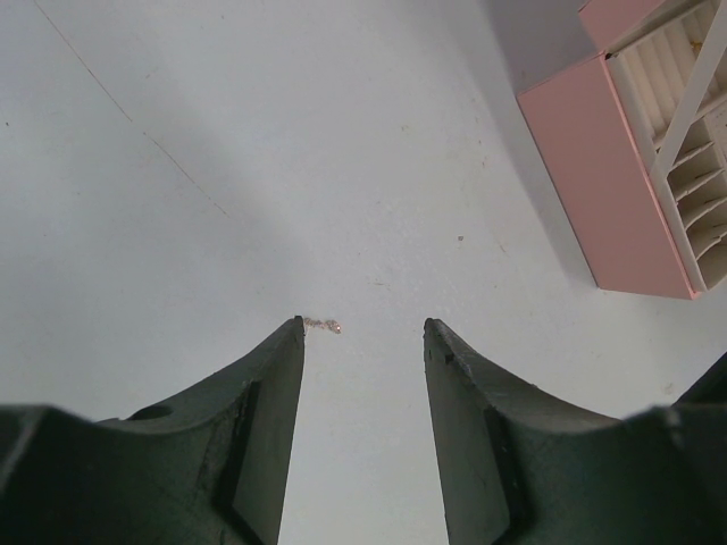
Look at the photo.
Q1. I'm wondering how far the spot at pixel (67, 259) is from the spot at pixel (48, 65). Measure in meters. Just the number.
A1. 0.104

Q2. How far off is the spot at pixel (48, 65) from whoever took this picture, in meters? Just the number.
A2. 0.236

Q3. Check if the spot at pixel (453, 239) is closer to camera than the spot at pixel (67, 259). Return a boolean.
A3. False

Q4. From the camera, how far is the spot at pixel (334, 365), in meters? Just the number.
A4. 0.298

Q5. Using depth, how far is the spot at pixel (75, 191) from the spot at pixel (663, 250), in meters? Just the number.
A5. 0.362

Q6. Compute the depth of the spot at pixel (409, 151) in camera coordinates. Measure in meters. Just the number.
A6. 0.305

